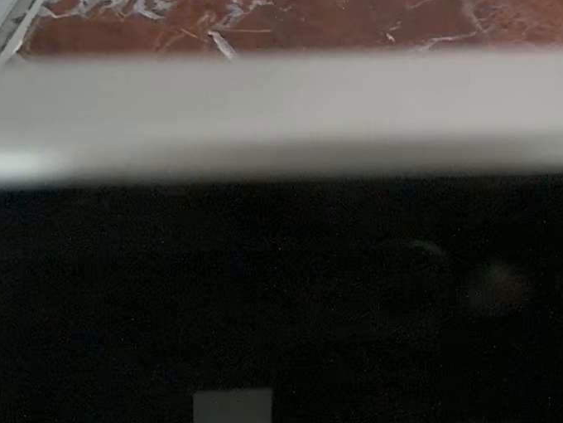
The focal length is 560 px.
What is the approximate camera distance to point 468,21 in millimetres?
233

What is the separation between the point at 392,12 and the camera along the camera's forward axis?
23.9cm

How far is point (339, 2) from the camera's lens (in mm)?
243

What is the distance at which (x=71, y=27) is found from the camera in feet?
0.85

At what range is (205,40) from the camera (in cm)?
25.0

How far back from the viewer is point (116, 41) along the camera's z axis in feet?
0.84
